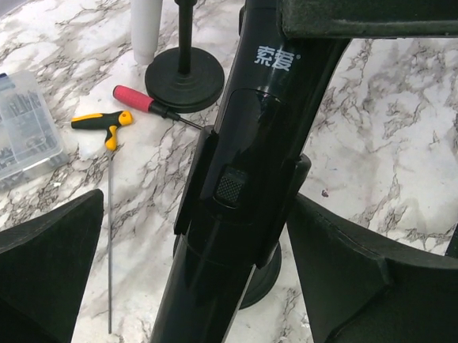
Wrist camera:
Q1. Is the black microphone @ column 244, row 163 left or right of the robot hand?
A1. right

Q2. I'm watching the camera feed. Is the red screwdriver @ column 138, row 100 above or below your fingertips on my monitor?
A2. above

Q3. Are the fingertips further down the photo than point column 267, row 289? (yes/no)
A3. no

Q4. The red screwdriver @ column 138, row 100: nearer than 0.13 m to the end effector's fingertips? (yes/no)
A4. no

